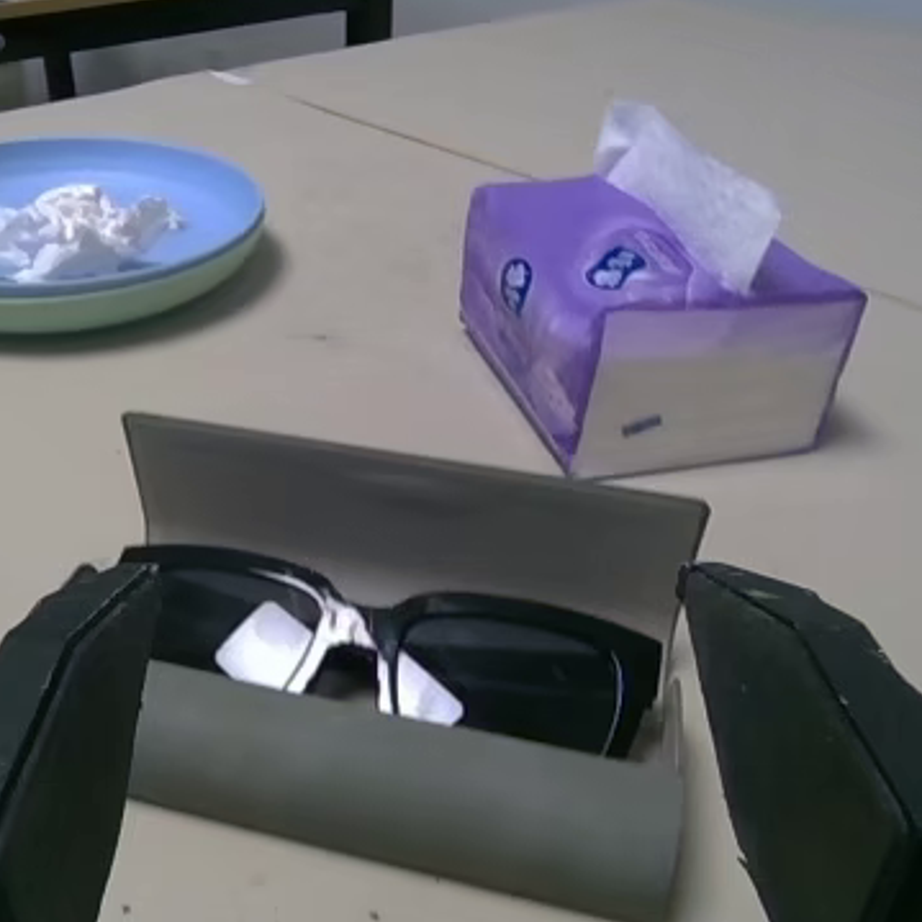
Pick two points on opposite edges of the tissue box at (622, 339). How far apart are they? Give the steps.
True size: about 14.4 cm
Opposite edges: (462, 282), (825, 411)
Size in pixels = sqrt((825 - 462)^2 + (411 - 282)^2) = 385 px
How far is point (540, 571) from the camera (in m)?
0.268
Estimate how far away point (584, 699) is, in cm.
23.2
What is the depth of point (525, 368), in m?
0.363
